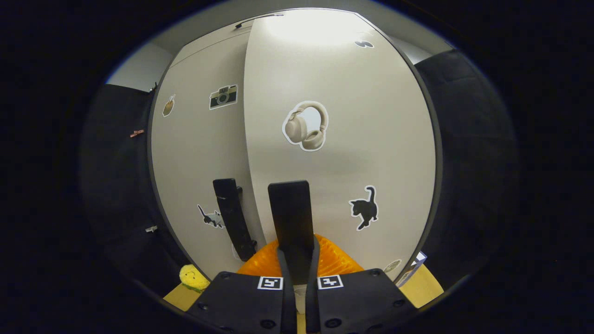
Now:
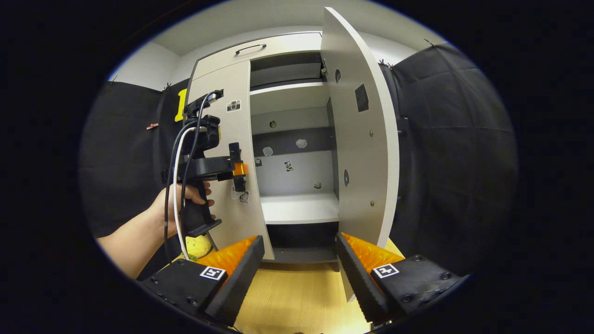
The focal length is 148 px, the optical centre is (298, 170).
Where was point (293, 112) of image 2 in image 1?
hidden
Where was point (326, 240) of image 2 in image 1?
hidden
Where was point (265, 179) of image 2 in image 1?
hidden
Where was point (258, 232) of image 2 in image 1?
hidden
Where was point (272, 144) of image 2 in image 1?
hidden
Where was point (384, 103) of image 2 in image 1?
moved
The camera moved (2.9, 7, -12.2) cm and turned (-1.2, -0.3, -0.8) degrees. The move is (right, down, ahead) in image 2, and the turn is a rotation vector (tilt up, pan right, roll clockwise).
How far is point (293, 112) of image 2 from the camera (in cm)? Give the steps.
In image 1: hidden, so can't triangulate
Depth by eye ~ 62.9 cm
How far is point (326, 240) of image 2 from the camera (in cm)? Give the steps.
In image 1: hidden, so can't triangulate
Depth by eye ~ 57.5 cm
